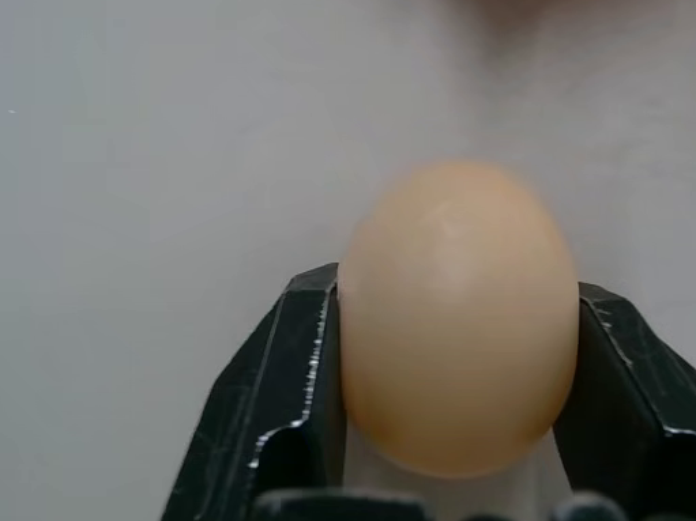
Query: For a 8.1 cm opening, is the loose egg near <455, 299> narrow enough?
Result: yes
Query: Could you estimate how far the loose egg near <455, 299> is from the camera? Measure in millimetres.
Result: 70
